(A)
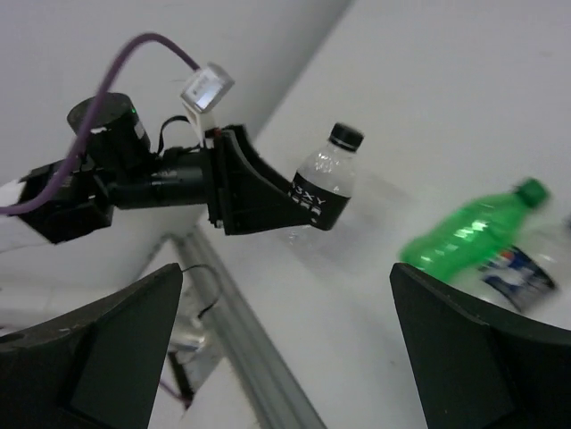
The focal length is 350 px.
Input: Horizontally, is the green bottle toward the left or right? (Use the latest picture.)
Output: right
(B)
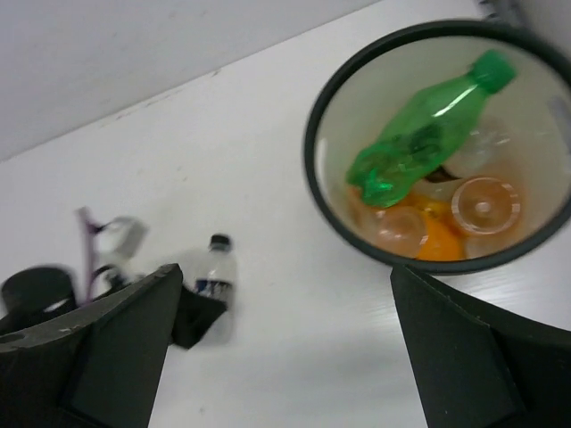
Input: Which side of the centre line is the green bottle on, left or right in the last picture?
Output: right
